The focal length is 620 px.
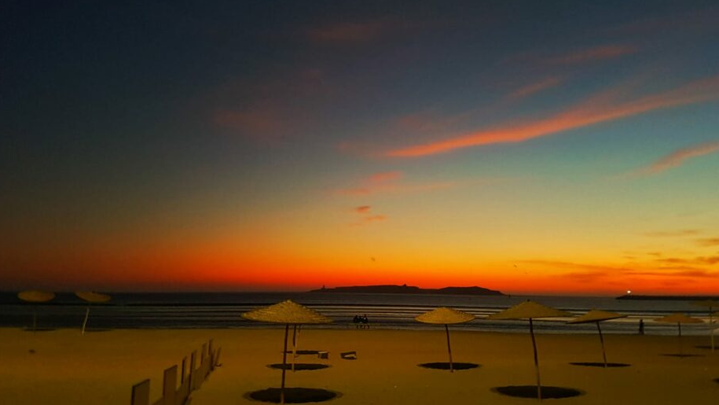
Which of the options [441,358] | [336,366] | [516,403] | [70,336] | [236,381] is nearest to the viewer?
[516,403]

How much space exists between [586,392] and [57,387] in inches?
493

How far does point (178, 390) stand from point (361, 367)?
355 inches

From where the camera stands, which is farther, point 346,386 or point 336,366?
point 336,366

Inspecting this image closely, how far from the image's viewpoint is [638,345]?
106ft

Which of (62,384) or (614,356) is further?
(614,356)

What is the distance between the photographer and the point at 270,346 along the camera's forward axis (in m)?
27.9

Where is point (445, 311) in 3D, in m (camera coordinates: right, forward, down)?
(2.46, 17.89, 3.15)

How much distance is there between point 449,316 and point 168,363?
9.54 m

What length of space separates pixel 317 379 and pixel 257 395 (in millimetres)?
3267

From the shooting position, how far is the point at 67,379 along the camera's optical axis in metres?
16.1

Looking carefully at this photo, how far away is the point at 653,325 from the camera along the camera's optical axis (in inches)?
2485

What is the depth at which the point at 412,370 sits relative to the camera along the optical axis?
62.4 ft

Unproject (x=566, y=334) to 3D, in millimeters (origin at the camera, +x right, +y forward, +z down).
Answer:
(13812, 41463, 8806)

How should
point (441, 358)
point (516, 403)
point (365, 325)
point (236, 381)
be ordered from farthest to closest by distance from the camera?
point (365, 325) > point (441, 358) > point (236, 381) > point (516, 403)

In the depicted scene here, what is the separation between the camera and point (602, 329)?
168ft

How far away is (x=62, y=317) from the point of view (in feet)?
216

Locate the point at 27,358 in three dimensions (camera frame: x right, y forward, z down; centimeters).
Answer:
(-1122, 2091, 529)

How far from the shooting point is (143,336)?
3265cm

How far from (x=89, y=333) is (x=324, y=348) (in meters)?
15.2

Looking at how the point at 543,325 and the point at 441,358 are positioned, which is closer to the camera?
the point at 441,358

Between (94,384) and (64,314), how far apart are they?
63493mm

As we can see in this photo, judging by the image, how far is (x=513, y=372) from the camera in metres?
18.5
